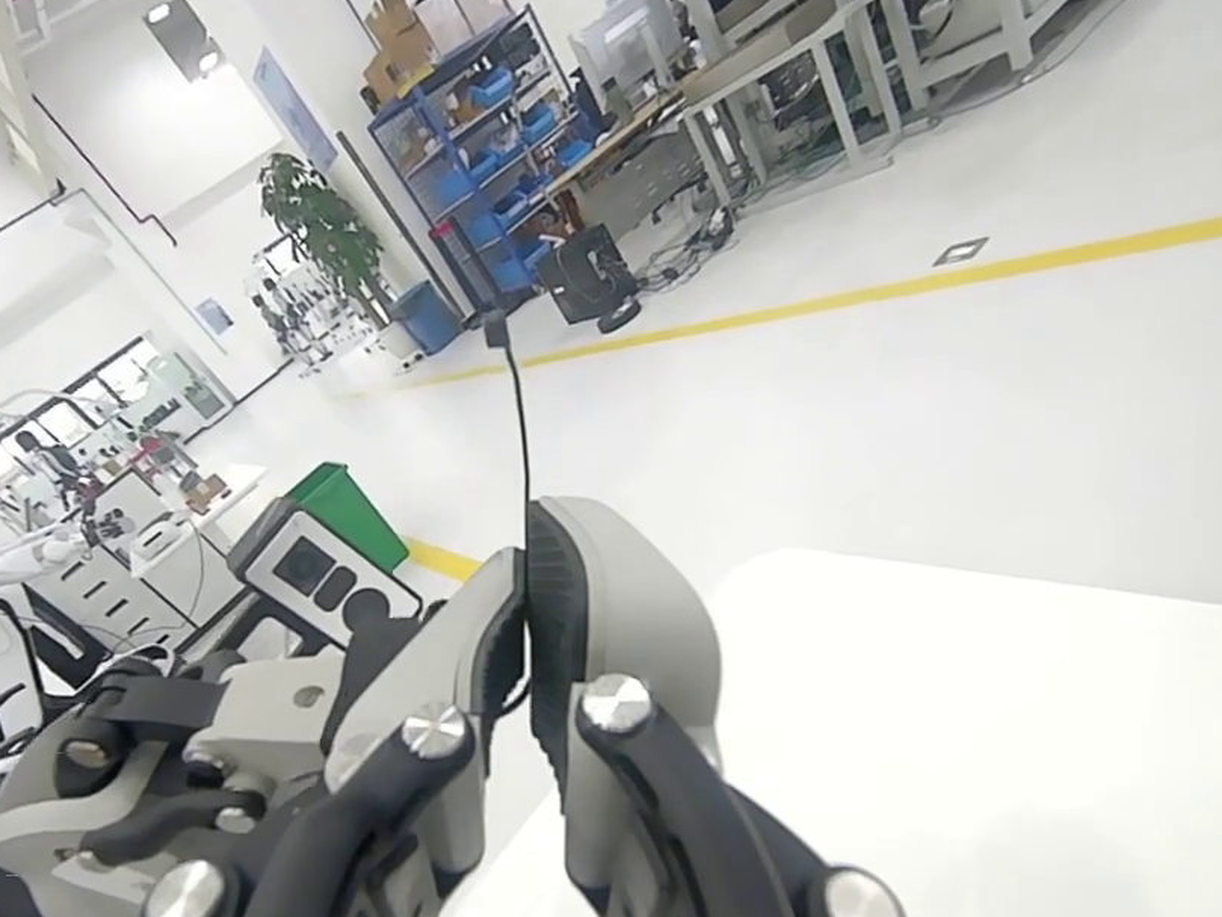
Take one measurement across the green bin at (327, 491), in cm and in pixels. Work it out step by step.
Actual size ≈ 49.8 cm
Opposite edges: (307, 474), (407, 557)
Size in pixels = sqrt((407 - 307)^2 + (557 - 474)^2) = 130 px
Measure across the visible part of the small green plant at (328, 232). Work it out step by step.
Actual size ≈ 120.2 cm
Opposite edges: (263, 167), (384, 287)
Size in pixels = sqrt((384 - 263)^2 + (287 - 167)^2) = 170 px
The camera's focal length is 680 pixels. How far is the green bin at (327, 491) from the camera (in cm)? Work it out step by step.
Distance from the camera = focal length * actual size / size in pixels = 680 * 49.8 / 130 = 260.5 cm
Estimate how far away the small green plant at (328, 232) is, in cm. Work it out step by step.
Distance from the camera = focal length * actual size / size in pixels = 680 * 120.2 / 170 = 480.8 cm
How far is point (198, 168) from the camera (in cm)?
660.1
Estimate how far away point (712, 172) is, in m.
3.630
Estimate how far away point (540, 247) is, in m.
4.607
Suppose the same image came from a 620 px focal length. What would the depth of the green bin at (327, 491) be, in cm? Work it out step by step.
Distance from the camera = focal length * actual size / size in pixels = 620 * 49.8 / 130 = 237.5 cm
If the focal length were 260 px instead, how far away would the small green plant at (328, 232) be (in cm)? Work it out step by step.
Distance from the camera = focal length * actual size / size in pixels = 260 * 120.2 / 170 = 183.8 cm
